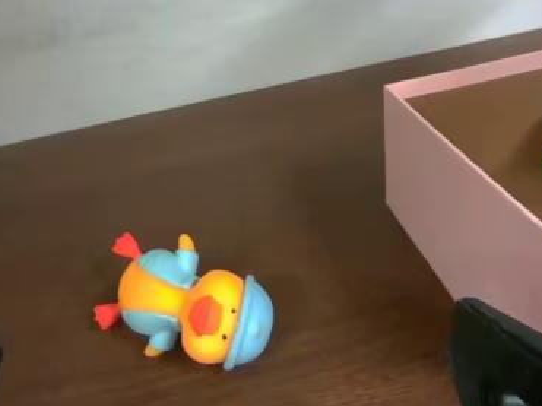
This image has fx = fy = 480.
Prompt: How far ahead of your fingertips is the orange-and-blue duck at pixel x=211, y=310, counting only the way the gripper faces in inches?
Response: 5 inches

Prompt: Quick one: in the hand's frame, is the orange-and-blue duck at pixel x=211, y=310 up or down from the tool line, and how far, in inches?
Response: down 5 inches

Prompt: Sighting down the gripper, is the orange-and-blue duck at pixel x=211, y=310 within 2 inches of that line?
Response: no

